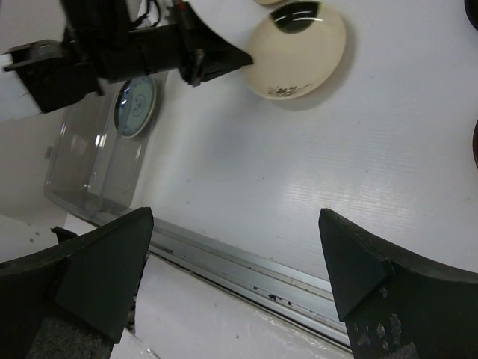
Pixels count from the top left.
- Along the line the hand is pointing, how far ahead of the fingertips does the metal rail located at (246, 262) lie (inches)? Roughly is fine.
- roughly 4 in
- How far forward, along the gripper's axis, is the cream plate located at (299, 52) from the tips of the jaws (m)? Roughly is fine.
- roughly 0.34 m
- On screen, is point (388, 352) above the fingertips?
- no
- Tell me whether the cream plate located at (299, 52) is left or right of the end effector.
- right
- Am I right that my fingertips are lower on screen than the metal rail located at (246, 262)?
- no
